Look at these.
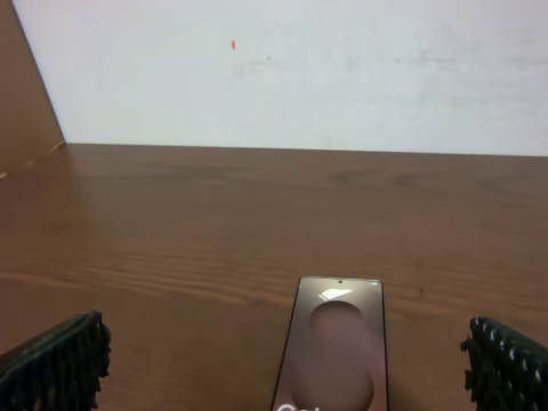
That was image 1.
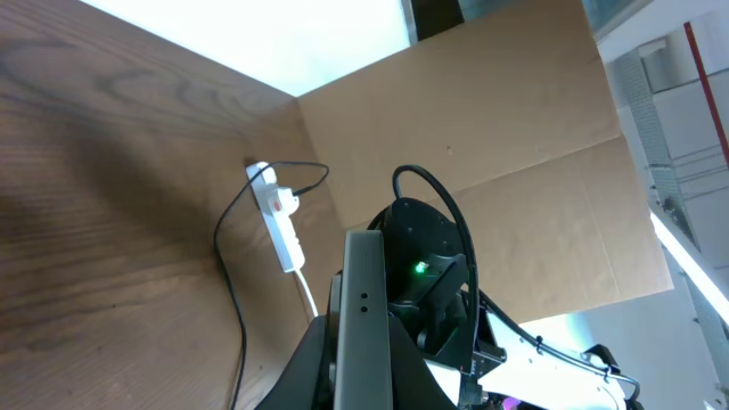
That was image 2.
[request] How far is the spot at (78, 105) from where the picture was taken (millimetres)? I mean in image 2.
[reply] Estimated at 382 mm.
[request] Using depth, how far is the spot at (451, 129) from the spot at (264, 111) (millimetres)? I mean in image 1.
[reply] About 289 mm.
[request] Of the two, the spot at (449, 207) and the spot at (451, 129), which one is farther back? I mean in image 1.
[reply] The more distant is the spot at (451, 129).
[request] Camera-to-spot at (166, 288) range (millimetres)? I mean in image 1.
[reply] About 357 mm.
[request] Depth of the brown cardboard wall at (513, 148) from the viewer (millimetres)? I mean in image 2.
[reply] Roughly 974 mm.
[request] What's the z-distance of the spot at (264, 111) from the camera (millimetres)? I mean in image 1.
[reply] Roughly 590 mm from the viewpoint.
